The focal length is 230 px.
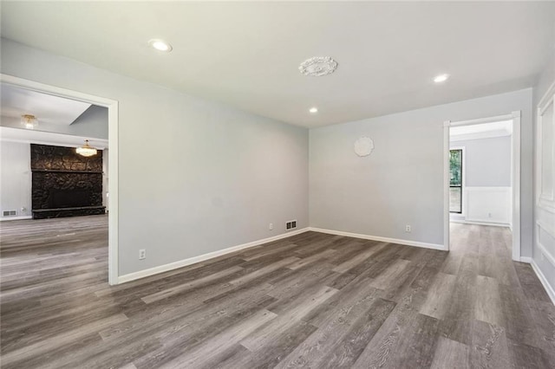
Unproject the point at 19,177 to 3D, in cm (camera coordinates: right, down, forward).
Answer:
(-892, -25, 801)

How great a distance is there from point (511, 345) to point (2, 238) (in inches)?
336

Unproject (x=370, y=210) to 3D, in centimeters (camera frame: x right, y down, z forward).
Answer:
(195, 53, 484)

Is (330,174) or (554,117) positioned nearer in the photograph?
(554,117)

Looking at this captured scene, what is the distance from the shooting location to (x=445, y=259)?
3.56 metres

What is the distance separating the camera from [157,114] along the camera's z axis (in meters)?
3.14

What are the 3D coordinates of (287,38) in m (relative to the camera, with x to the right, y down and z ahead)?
(0.09, -1.32, 2.10)

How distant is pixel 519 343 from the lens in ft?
5.54

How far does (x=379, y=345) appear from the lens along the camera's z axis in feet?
5.53

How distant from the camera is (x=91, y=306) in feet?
7.48

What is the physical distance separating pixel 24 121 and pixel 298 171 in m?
6.03

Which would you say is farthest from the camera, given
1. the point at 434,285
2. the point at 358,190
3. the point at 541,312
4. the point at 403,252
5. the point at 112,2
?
the point at 358,190

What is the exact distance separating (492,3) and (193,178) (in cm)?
359

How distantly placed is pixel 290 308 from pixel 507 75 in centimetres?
378

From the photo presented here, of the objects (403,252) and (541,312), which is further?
(403,252)

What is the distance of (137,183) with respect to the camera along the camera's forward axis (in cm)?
293

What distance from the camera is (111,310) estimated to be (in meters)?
2.18

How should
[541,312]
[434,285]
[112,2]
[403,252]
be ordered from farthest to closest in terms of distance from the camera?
[403,252], [434,285], [541,312], [112,2]

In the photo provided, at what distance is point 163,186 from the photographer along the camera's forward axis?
318 cm

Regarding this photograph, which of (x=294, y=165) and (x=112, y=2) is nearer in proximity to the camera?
(x=112, y=2)

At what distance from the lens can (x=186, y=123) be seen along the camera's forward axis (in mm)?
3436

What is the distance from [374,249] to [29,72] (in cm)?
502

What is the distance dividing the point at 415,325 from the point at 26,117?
748cm
